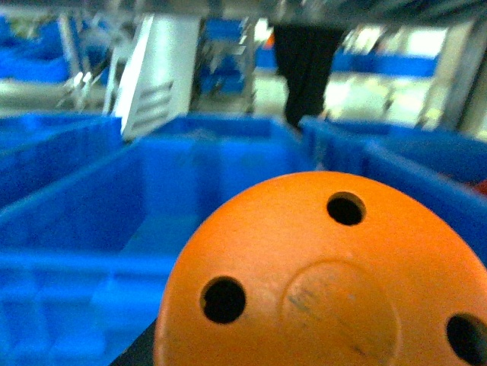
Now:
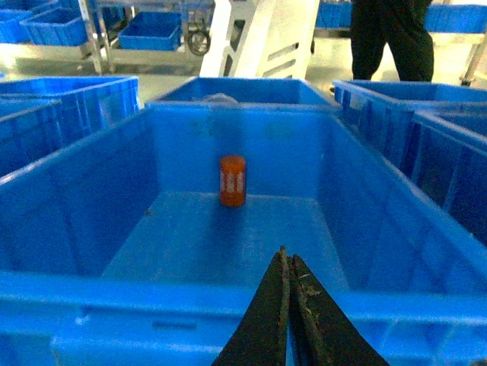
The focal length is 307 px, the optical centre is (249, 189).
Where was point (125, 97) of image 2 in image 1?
[111, 132]
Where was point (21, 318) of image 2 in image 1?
[65, 287]
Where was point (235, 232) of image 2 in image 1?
hidden
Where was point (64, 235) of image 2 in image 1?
[70, 247]
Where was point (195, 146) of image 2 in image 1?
[179, 175]
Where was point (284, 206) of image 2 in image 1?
hidden
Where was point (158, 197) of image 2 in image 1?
[145, 221]
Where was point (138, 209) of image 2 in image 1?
[128, 231]
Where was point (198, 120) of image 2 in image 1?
[182, 152]
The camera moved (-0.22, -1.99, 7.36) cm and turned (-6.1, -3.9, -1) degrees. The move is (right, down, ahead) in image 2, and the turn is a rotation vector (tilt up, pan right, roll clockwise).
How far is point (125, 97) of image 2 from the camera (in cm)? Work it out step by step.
Match in image 1: (111, 132)
Lens distortion: small
With the camera's turn undone = (111, 132) rotated by (6.1, 3.9, 1) degrees = (134, 97)
Parallax in x = 134 - 125 = 9 px, too small to triangulate
Depth by eye: about 86.2 cm
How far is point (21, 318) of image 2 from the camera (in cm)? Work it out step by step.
Match in image 1: (65, 287)
Lens distortion: small
With the camera's turn undone = (65, 287) rotated by (6.1, 3.9, 1) degrees = (95, 246)
Parallax in x = 95 - 21 = 74 px
Pixels from centre = 95 - 249 = -154 px
Depth = (focal length * move right - pixels from centre * move ahead) / parallax = (307 * (-0.22) - (-154) * 7.36) / 74 = (-67.54 - (-1133.44)) / 74 = 1065.9 / 74 = 14.4 cm
